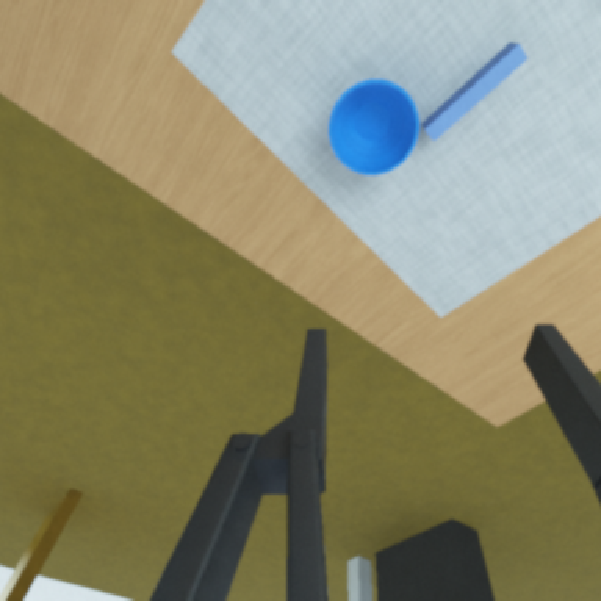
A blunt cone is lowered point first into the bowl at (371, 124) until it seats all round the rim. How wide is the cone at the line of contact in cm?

7.8

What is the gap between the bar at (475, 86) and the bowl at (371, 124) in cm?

1.1

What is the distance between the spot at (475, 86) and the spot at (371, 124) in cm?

9.9

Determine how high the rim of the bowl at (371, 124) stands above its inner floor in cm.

3.5

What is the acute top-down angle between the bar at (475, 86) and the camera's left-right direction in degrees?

47

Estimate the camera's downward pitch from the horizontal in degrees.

53

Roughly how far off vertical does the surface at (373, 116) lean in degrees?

90

